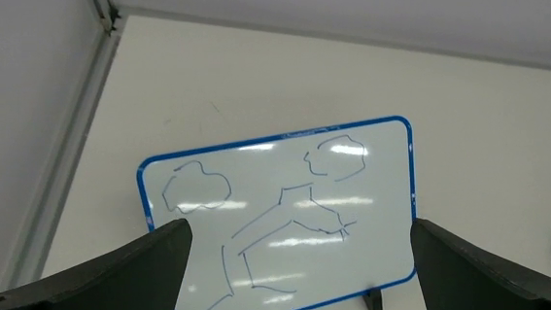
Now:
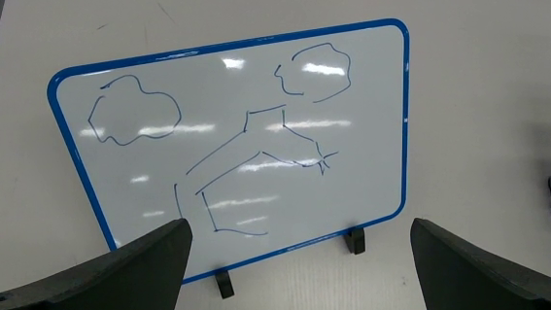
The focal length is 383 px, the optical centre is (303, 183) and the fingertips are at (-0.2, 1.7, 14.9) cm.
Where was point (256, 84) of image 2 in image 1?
[289, 167]
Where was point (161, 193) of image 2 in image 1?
[211, 253]
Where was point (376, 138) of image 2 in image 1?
[388, 210]
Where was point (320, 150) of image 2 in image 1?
[341, 219]
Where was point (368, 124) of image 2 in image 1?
[381, 199]
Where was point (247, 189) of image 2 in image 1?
[280, 252]
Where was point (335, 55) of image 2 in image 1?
[352, 144]
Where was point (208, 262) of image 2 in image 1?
out of view
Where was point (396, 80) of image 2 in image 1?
[402, 163]
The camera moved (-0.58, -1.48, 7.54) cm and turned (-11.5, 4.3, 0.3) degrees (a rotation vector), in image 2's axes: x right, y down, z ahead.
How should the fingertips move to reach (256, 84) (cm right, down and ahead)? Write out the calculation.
In image 1: (289, 167)
Lens distortion: small
Without the rotation = (289, 167) rotated by (11.5, -4.3, -0.3) degrees = (259, 88)
Shift in y = 88 - 84 = 4 px, too small to triangulate
Depth: about 31.3 cm
Right of the camera = (x - centre x) * depth / focal length = (256 - 303) * 31.3 / 383 = -3.8 cm
Down from the camera = (y - centre y) * depth / focal length = (84 - 183) * 31.3 / 383 = -8.1 cm
From the fingertips = (right, down, depth) - fingertips = (-3.8, -8.1, 31.3) - (-0.2, 1.7, 14.9) = (-3.6, -9.8, 16.4) cm
Is that point where the fingertips would close? no
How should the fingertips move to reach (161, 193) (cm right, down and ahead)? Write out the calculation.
In image 1: (211, 253)
Lens distortion: small
Without the rotation = (211, 253) rotated by (11.5, -4.3, -0.3) degrees = (182, 177)
Shift in x = 182 - 161 = 21 px
Pixels from centre = 182 - 303 = -121 px
Depth = (focal length * move right - pixels from centre * move ahead) / shift = (383 * (-0.58) - (-121) * 7.54) / 21 = (-222.14 - (-912.34)) / 21 = 690.2 / 21 = 32.9 cm
Right of the camera = (x - centre x) * depth / focal length = (161 - 303) * 32.9 / 383 = -12.2 cm
Down from the camera = (y - centre y) * depth / focal length = (193 - 183) * 32.9 / 383 = 0.9 cm
From the fingertips = (right, down, depth) - fingertips = (-12.2, 0.9, 32.9) - (-0.2, 1.7, 14.9) = (-12.0, -0.8, 18.0) cm
Is that point where the fingertips would close? no
